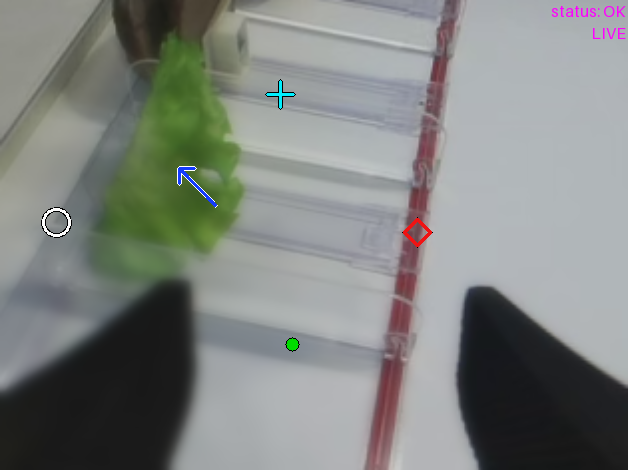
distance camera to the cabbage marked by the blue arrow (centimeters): 27.8
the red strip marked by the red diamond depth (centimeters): 33.9
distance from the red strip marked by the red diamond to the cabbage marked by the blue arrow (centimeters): 13.3
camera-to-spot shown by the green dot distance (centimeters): 30.4
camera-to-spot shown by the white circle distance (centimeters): 33.7
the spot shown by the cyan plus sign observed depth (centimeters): 39.3
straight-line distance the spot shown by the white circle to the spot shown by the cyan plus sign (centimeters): 15.1
